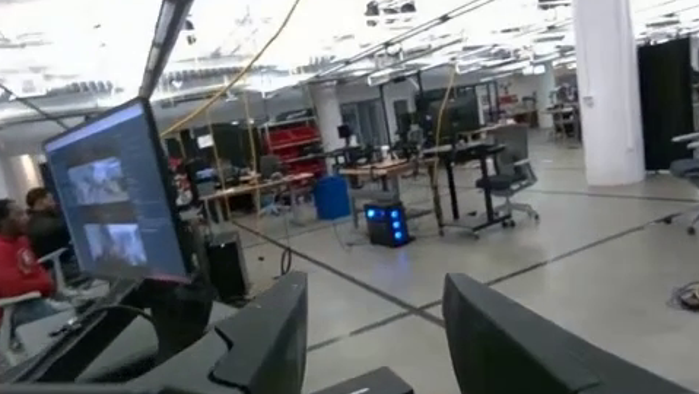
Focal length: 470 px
(1) What's the spatial distance between the surface at <3, 234> and the surface at <359, 2>?
Solution: Going straight from the surface at <3, 234> to the surface at <359, 2> covers 439cm.
(2) How much farther from the viewer is the surface at <680, 82> than the surface at <3, 234>?
Solution: The surface at <680, 82> is farther from the camera than the surface at <3, 234> by 279cm.
(3) which is deeper the surface at <359, 2> or the surface at <686, 263>
Solution: Looking at the surface at <359, 2> and the surface at <686, 263>, the one further back is the surface at <359, 2>.
(4) Range to the surface at <181, 267>?
Solution: In camera coordinates, the surface at <181, 267> has a depth of 96cm.
(5) What's the camera depth reading for the surface at <590, 263>?
Solution: The surface at <590, 263> lies at roughly 388cm from the camera.
